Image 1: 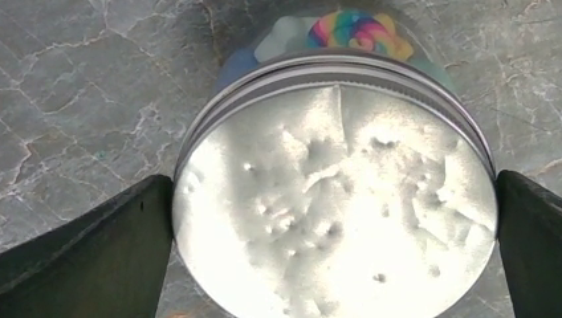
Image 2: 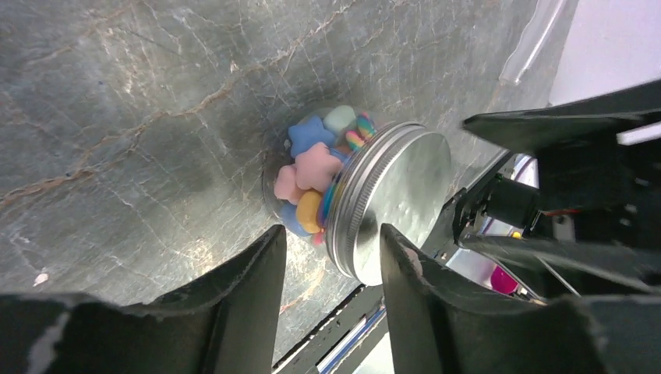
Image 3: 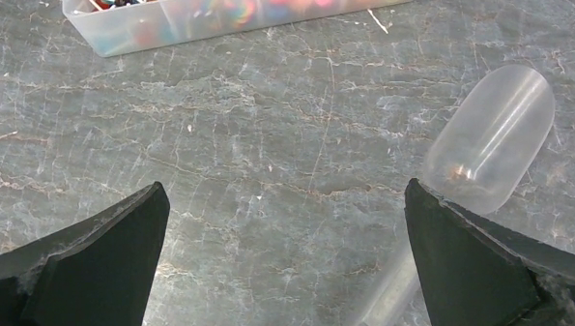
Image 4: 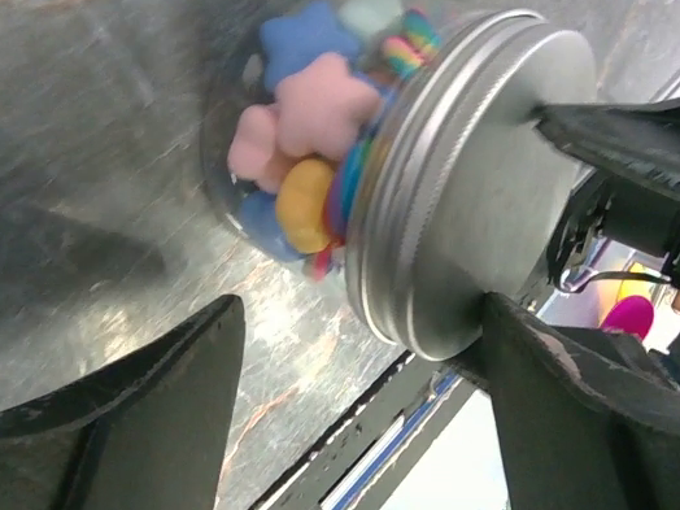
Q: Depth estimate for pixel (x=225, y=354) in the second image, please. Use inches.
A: Around 2.6 in
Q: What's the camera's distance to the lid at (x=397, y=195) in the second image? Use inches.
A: Around 5.8 in
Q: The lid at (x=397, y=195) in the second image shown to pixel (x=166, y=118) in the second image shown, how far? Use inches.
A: Around 3.9 in
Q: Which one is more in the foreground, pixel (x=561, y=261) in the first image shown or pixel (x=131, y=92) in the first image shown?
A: Pixel (x=561, y=261) in the first image shown
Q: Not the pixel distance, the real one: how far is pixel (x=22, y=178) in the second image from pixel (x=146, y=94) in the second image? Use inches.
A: Around 1.8 in
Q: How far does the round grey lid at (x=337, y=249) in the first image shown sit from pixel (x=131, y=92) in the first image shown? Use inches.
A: Around 3.9 in
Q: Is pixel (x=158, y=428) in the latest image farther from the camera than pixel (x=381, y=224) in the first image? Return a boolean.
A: False
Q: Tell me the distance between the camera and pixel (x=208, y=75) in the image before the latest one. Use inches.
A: Around 13.7 in
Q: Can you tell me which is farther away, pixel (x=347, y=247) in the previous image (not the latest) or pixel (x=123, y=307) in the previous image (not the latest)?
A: Pixel (x=347, y=247) in the previous image (not the latest)
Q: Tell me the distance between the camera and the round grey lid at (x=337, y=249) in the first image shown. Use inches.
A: Around 5.5 in
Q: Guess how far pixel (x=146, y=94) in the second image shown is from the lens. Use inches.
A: Around 4.8 in
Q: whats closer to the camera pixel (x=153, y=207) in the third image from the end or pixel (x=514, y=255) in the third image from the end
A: Pixel (x=153, y=207) in the third image from the end
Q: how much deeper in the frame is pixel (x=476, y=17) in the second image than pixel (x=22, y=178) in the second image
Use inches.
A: Around 7.4 in
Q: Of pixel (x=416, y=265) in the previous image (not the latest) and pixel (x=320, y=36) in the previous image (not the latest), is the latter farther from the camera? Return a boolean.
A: True
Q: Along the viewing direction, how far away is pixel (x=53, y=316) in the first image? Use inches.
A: Around 3.6 in
